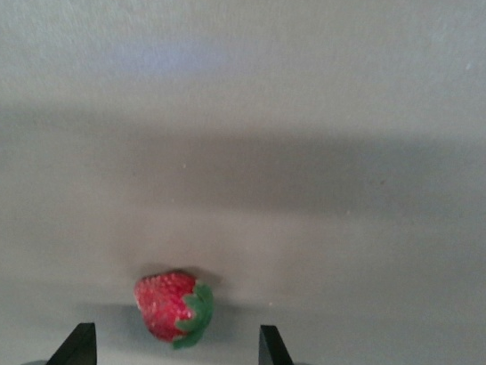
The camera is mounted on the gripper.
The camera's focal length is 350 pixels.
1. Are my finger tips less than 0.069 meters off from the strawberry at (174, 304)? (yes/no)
yes
